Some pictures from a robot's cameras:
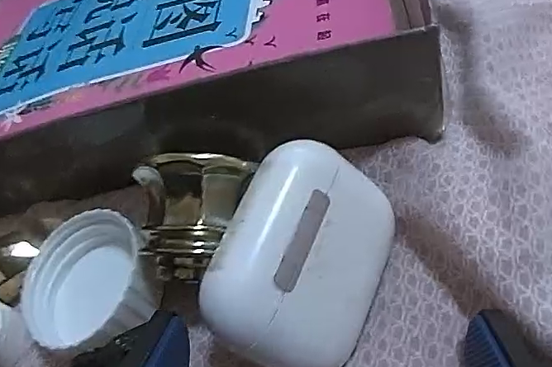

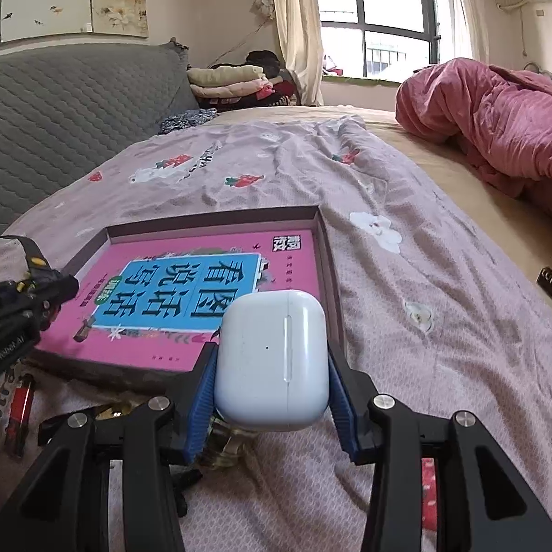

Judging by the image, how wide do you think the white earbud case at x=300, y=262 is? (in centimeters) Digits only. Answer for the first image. 3.9
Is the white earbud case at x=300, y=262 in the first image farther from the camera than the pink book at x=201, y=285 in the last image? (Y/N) N
